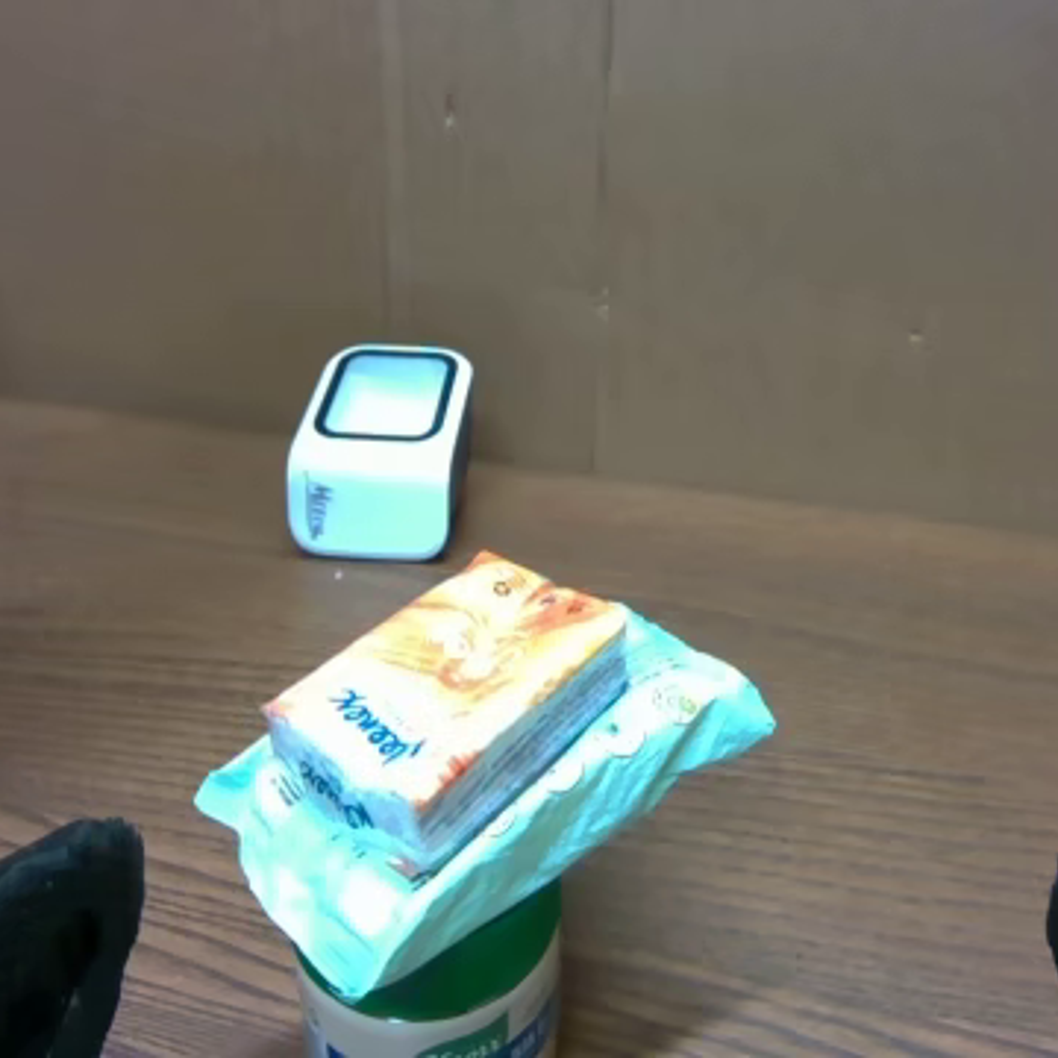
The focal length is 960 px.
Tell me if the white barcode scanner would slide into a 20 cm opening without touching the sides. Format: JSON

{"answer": true}

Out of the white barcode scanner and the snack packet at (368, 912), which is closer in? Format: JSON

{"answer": "snack packet"}

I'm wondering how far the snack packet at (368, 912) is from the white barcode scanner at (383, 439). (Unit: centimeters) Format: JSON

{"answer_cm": 36.3}

